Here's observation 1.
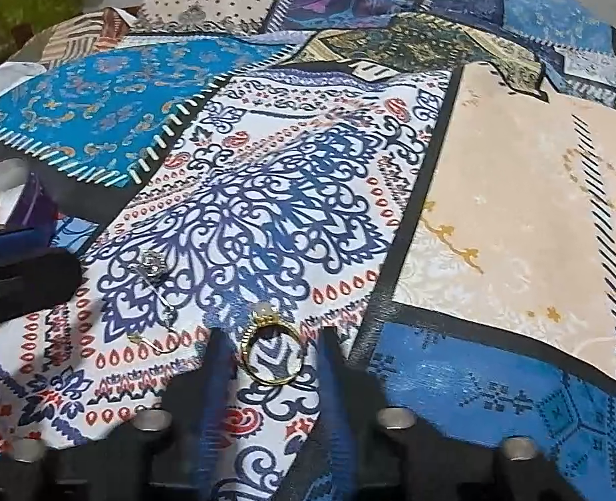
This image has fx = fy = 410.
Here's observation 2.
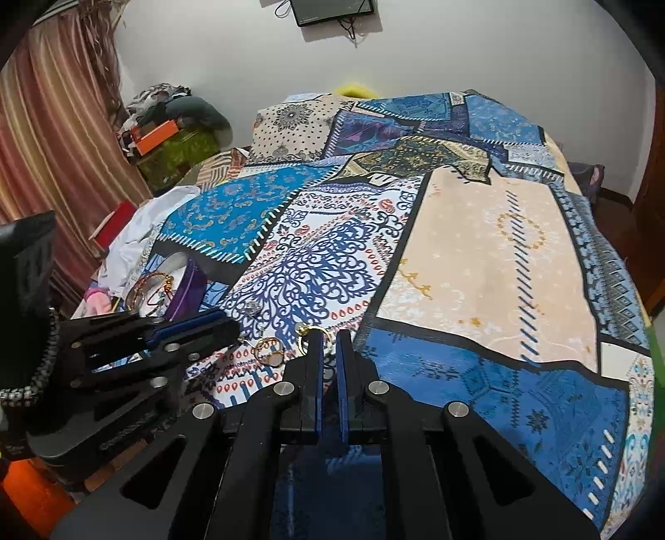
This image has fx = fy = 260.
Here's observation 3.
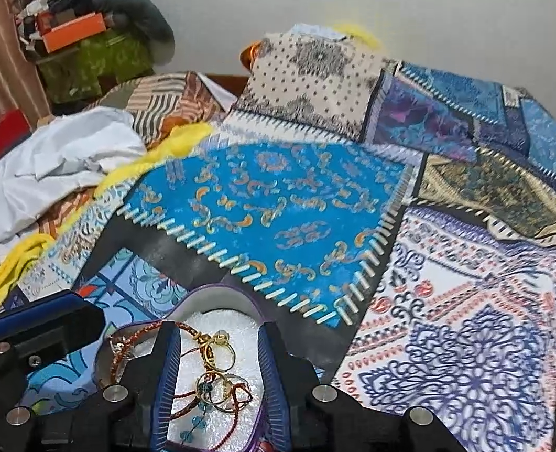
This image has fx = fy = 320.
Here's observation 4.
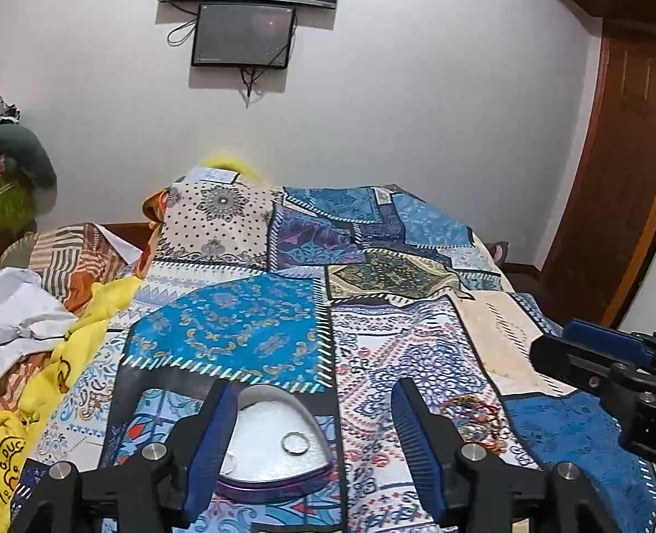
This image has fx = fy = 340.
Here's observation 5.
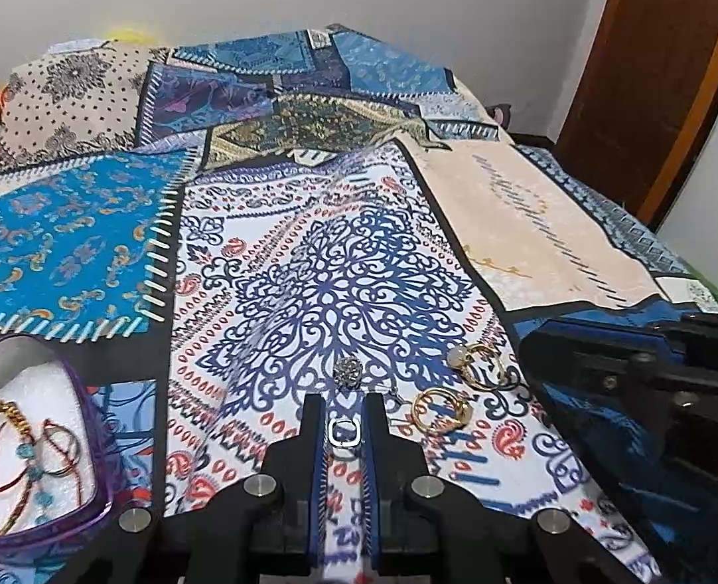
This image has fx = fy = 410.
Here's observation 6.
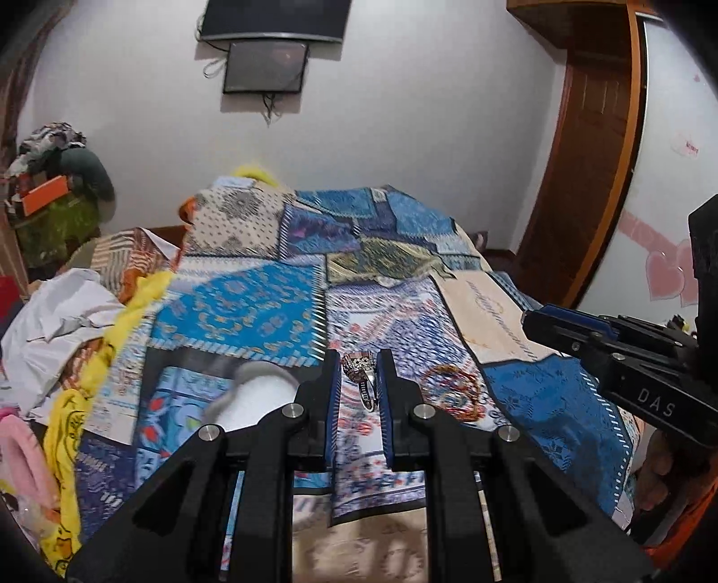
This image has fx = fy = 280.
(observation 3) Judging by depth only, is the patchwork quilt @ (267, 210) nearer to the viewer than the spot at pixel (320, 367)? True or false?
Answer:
false
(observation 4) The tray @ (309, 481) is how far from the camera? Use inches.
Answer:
Roughly 8.3 in from the viewpoint.
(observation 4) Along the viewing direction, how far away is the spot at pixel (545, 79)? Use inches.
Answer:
I'd estimate 58.1 in.
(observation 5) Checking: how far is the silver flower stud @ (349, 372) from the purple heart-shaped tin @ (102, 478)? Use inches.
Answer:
My estimate is 3.9 in.
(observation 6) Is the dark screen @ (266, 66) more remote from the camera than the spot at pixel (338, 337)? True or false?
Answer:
true
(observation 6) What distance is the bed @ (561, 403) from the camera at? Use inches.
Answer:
Estimated at 8.0 in.
